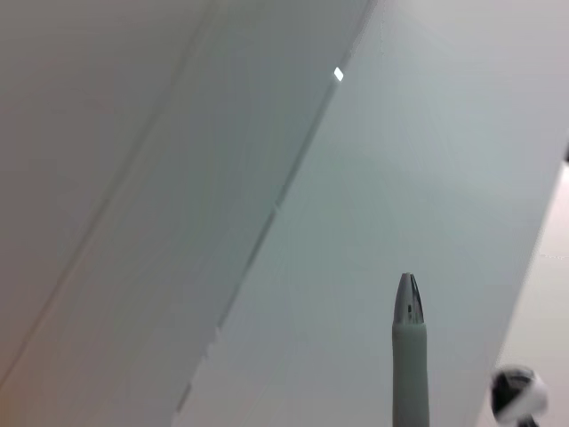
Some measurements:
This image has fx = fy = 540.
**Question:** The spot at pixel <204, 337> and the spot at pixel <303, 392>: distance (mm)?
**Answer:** 161

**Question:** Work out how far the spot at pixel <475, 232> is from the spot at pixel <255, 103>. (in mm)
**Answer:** 407

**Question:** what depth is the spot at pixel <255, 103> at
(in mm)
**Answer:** 654

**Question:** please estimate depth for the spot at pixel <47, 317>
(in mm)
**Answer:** 521

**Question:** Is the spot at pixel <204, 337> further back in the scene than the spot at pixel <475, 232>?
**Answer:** No

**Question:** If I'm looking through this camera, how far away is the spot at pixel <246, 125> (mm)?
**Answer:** 654

